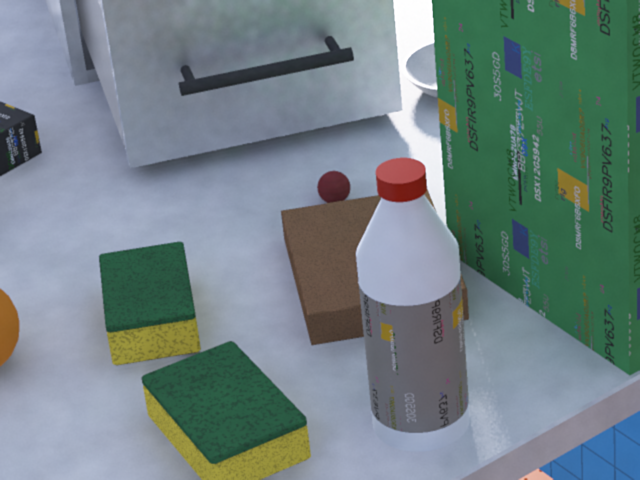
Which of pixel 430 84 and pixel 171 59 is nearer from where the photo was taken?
pixel 171 59

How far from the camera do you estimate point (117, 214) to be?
4.895 ft

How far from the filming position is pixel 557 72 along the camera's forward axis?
120.0 centimetres

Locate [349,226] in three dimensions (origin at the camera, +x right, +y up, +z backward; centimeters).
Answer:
(2.1, 1.0, -139.5)

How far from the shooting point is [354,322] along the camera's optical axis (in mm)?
1316

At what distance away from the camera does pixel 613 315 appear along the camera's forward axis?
1248mm

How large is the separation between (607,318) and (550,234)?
6.8 centimetres

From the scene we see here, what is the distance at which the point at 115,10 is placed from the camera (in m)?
1.451

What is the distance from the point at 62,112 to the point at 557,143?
0.558 metres

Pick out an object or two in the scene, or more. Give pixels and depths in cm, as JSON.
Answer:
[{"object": "sponge", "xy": [226, 416], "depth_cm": 120.9}, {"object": "ball", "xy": [333, 187], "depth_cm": 145.8}]

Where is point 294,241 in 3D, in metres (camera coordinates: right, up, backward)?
(-0.018, -0.001, -1.385)

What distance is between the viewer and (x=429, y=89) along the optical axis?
1.572 metres

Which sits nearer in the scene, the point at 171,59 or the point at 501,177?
the point at 501,177

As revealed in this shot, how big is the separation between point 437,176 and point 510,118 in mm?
235

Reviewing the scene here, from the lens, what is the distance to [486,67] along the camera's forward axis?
126.6 centimetres

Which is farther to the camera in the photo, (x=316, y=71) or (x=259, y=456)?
(x=316, y=71)

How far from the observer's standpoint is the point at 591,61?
1165 mm
